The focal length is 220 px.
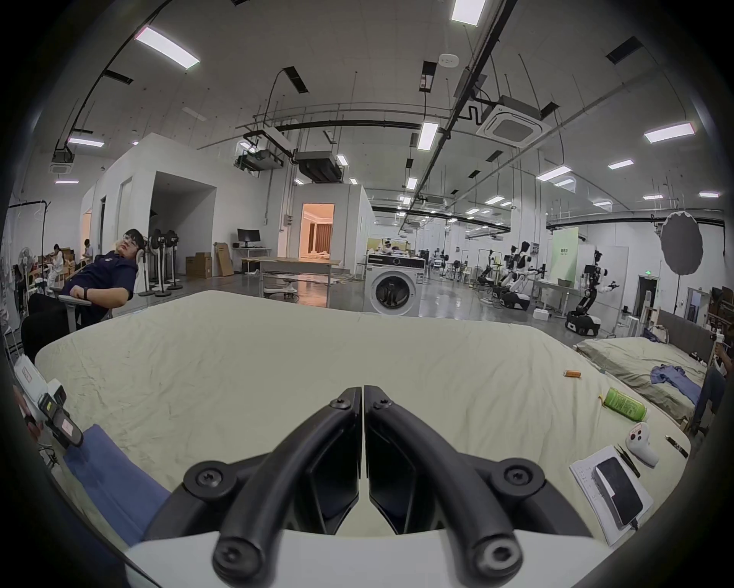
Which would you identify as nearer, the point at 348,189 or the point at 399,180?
the point at 348,189

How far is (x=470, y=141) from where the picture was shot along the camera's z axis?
19.042ft

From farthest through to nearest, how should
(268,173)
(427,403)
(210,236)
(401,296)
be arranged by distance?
(268,173)
(210,236)
(401,296)
(427,403)

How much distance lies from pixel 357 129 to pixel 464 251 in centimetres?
604.1

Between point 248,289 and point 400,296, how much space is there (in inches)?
125.13

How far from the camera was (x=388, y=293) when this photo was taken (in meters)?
2.357

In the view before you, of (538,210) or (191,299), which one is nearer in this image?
(191,299)

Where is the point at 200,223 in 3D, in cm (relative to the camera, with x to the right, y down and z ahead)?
(-441.1, -188.3, 444.9)

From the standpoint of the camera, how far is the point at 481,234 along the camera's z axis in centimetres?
761.6

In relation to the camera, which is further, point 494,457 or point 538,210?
point 538,210

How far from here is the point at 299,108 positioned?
15.752 feet

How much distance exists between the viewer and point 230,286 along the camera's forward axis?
395.5 cm

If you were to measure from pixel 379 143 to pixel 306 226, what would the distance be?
435.2cm

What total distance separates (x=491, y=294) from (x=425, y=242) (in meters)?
3.190

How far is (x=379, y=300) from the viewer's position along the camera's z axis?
7.524 feet

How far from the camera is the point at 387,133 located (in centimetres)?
639.8

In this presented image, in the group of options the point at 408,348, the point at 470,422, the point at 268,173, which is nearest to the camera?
the point at 470,422

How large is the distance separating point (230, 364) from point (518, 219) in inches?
315.12

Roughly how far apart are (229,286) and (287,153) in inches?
167.94

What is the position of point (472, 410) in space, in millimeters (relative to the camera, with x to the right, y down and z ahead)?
(227, 250, 391)

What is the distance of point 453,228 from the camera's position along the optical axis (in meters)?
7.839

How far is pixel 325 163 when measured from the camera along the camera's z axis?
210.36 inches

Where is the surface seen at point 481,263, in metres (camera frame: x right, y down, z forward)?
(4.451, -1.197, 7.703)
